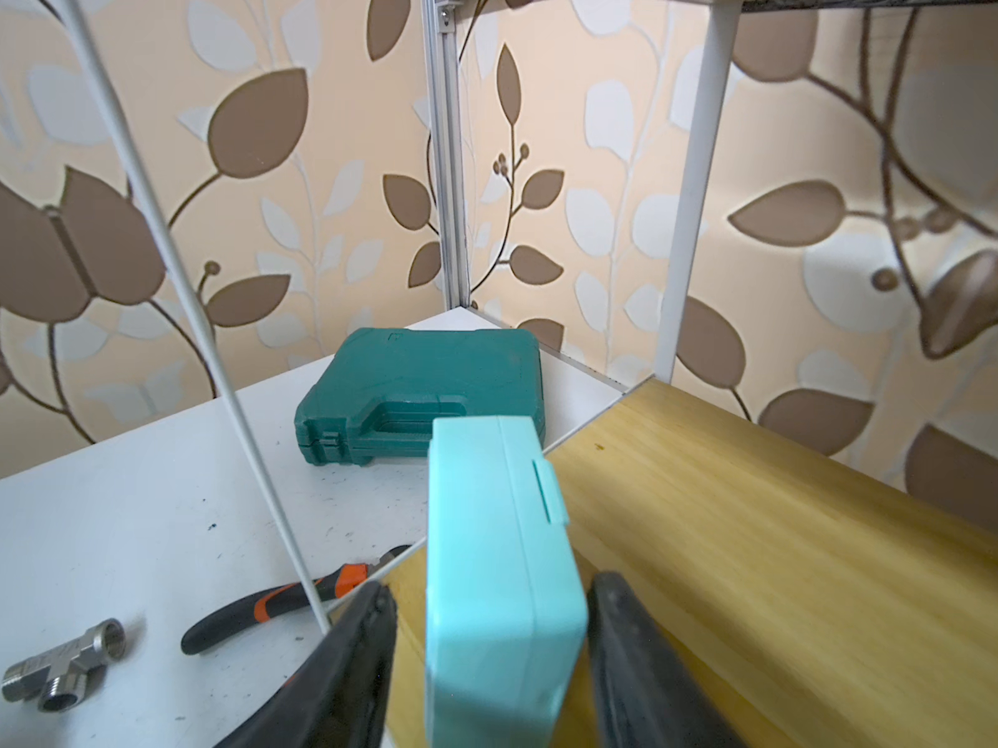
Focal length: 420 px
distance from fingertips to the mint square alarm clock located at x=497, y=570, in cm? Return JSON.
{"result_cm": 1.7}

